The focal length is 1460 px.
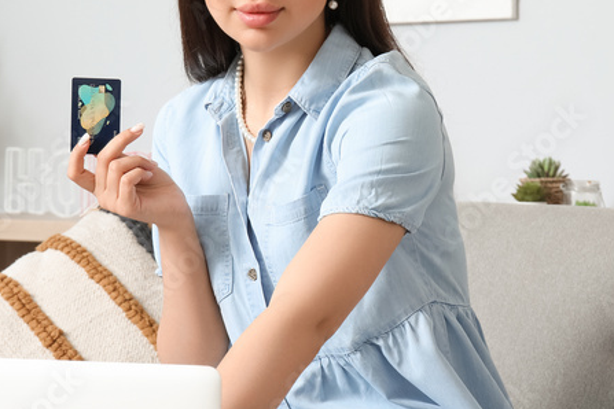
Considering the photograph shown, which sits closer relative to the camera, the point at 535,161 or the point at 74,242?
the point at 74,242

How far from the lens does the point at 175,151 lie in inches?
63.9

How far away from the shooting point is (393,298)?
1473 mm

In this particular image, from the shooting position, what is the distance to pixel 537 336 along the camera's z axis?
6.23 ft

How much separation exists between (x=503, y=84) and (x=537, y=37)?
0.35 feet

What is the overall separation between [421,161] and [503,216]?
24.3 inches

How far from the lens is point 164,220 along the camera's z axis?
1.47 m

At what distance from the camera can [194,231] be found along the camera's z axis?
4.98ft

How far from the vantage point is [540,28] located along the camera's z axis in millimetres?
2679

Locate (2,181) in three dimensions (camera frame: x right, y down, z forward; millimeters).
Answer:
(-701, -52, 3390)

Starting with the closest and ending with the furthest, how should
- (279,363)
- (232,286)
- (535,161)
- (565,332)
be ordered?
(279,363)
(232,286)
(565,332)
(535,161)

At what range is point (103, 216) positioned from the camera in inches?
84.0

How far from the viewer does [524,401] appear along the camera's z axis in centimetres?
189

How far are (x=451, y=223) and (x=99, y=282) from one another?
2.14 feet

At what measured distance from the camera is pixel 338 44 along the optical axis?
60.4 inches

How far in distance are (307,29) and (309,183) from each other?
0.16 m

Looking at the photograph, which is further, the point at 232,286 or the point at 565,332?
the point at 565,332

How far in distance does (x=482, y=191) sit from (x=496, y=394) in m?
1.24

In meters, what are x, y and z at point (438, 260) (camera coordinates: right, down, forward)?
(0.14, 0.06, 1.51)

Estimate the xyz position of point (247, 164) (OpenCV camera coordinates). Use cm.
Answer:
(-6, -4, 156)

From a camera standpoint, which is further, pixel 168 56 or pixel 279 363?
pixel 168 56

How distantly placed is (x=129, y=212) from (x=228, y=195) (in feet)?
0.57

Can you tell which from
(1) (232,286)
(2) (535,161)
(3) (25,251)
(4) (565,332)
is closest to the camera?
(1) (232,286)
